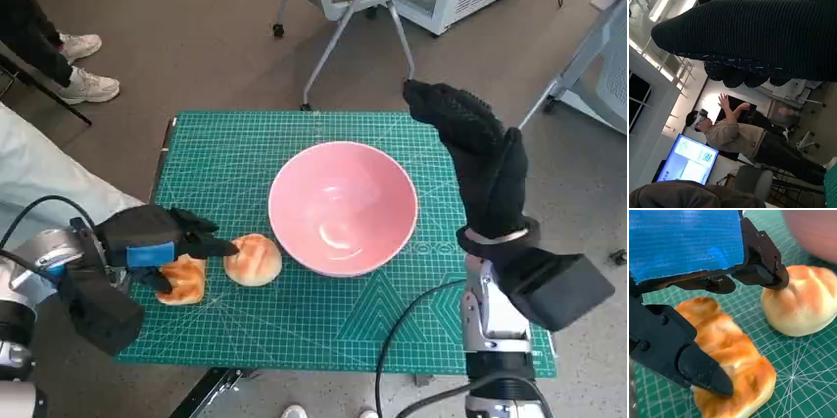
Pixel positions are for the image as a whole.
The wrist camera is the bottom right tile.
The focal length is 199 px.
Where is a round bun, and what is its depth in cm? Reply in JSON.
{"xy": [806, 305], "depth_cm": 16.8}
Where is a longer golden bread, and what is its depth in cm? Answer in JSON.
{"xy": [729, 362], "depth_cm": 13.6}
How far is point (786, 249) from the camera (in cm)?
30.5
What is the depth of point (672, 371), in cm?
8.4
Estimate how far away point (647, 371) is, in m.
0.190
